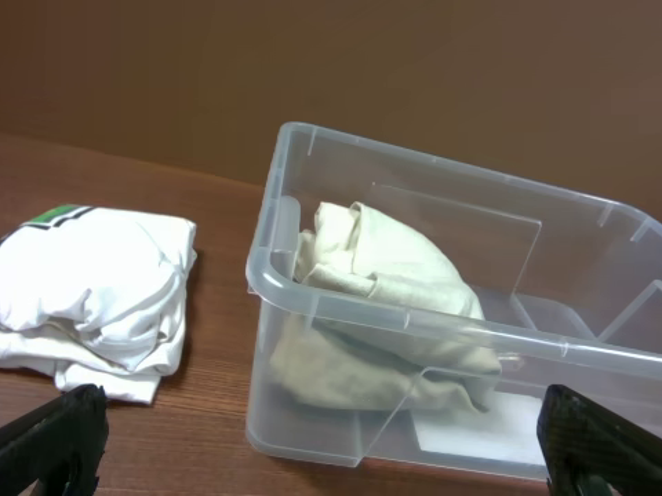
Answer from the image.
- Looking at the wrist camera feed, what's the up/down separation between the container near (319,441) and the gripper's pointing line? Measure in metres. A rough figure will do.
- down: 0.15 metres
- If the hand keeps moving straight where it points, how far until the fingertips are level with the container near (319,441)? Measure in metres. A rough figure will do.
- 0.12 metres
